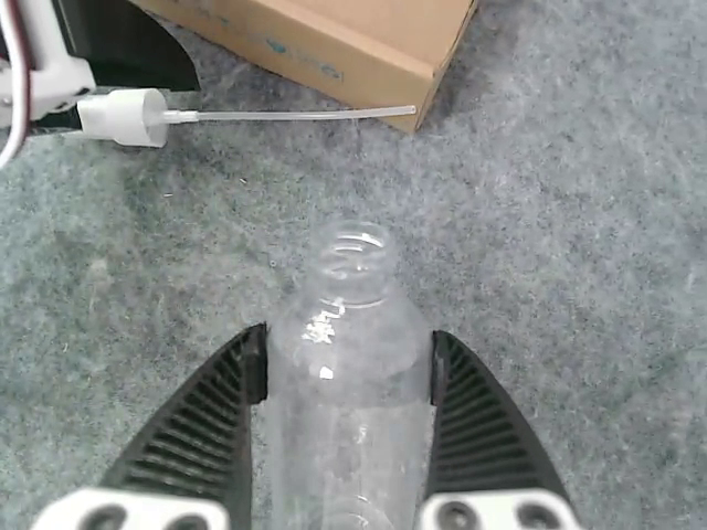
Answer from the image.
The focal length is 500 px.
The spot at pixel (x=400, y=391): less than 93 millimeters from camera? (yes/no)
No
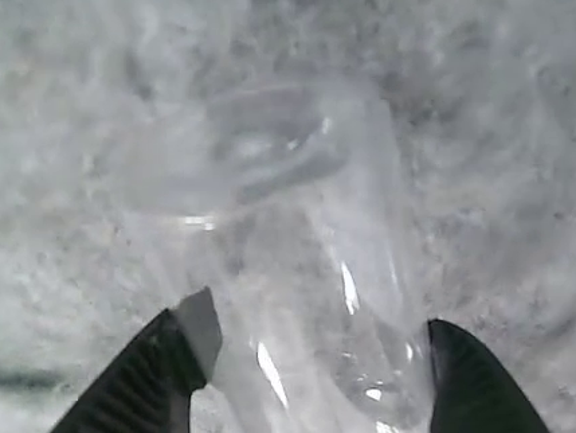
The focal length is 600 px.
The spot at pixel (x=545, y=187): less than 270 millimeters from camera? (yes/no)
Yes
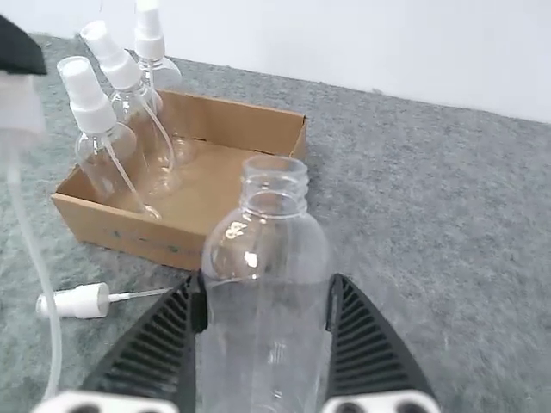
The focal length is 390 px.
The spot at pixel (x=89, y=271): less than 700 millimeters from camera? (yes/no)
Yes
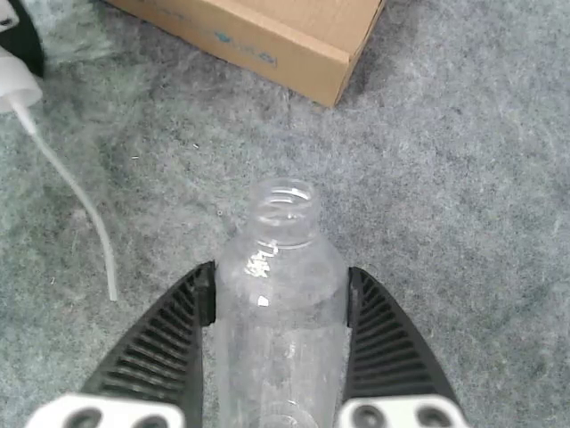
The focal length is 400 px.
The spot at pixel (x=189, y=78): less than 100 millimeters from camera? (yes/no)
No
